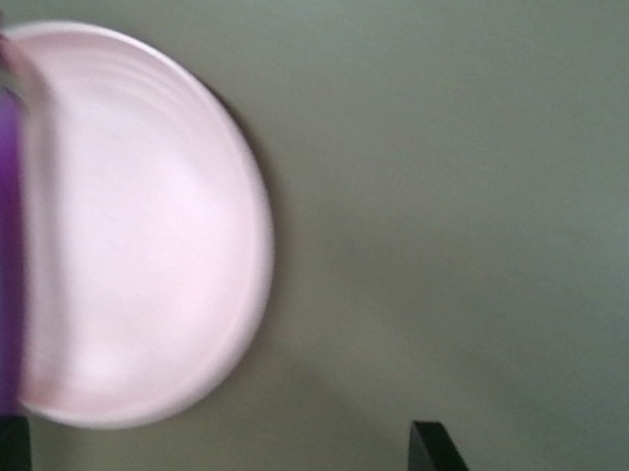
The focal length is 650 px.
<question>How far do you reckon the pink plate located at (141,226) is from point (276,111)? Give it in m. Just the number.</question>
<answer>0.088</answer>
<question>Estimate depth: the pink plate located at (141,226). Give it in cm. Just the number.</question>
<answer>31.7</answer>
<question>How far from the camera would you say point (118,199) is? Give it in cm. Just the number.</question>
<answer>31.6</answer>
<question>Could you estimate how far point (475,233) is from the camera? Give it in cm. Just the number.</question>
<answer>30.1</answer>
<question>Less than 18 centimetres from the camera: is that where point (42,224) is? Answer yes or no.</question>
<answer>no</answer>
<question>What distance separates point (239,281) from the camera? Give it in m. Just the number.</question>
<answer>0.305</answer>
